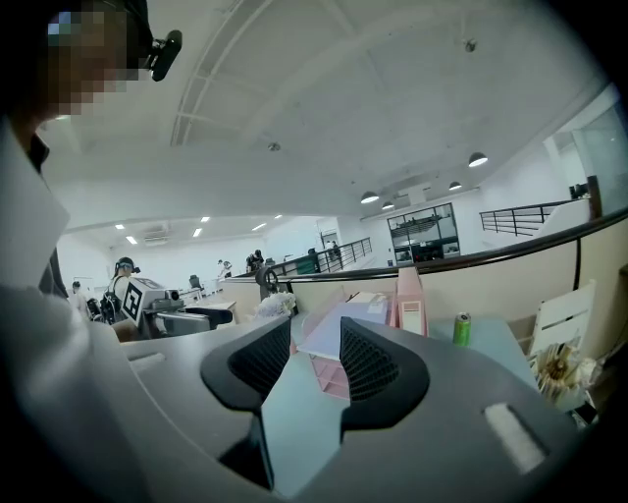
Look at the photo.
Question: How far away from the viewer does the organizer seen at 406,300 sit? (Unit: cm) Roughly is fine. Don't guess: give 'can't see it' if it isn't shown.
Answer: Maybe 29 cm.

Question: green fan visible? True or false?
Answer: false

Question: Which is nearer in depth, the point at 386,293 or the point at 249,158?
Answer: Closer: the point at 386,293

